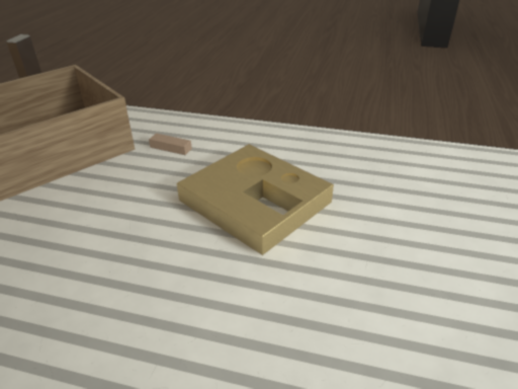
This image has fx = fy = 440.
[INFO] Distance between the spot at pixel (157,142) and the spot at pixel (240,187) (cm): 19.4
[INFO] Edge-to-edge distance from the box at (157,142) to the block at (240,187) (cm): 8.0
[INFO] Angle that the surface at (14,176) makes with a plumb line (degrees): 0
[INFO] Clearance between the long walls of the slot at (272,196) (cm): 3.7
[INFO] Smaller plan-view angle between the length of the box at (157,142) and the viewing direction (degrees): 67
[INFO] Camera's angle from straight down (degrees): 53
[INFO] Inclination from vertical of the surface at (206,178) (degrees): 90
